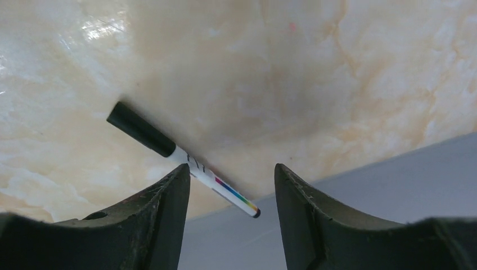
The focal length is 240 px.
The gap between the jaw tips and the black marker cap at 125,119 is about 6.8 centimeters.
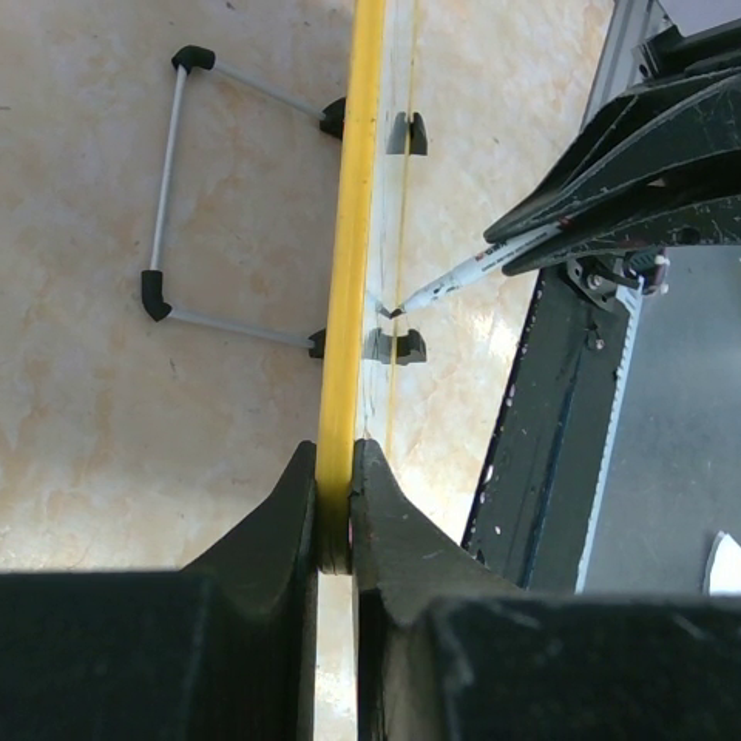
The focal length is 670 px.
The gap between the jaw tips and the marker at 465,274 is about 16.5 centimeters.
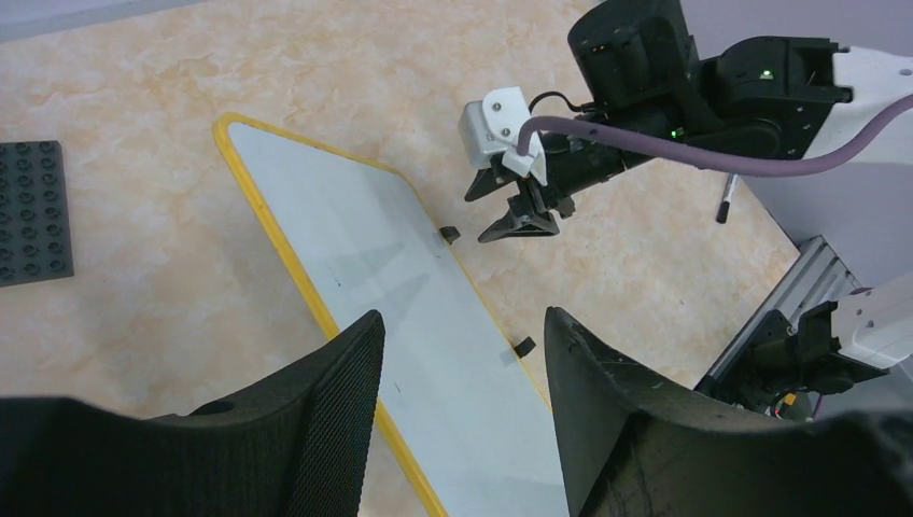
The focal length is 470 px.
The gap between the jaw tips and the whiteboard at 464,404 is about 17.1 centimeters.
